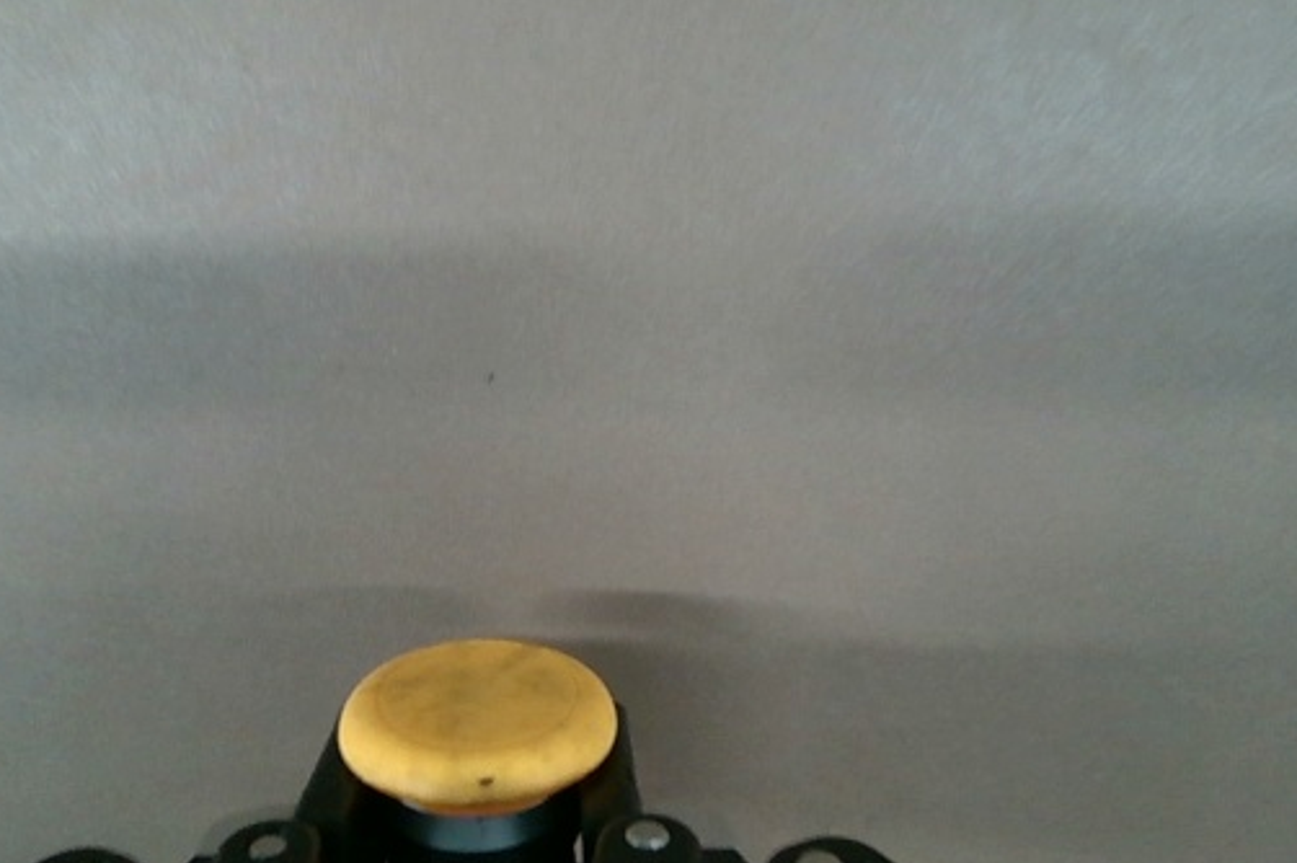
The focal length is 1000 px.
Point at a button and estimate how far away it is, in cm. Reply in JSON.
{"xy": [481, 727], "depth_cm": 13.6}
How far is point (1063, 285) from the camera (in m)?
0.162
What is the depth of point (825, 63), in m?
0.160
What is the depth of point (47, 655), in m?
0.193
